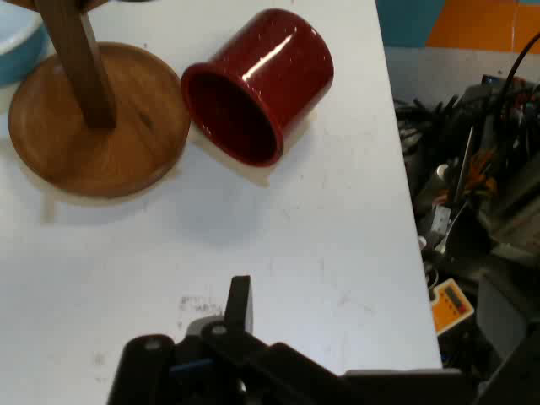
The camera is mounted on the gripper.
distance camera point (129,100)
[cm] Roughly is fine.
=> About 44 centimeters from the camera.
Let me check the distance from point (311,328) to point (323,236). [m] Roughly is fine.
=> Approximately 0.08 meters.
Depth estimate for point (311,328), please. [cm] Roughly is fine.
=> Estimated at 39 centimeters.
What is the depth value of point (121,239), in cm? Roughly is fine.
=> Its depth is about 41 centimeters.
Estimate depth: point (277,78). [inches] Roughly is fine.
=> Roughly 15 inches.
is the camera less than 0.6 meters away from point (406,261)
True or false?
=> true
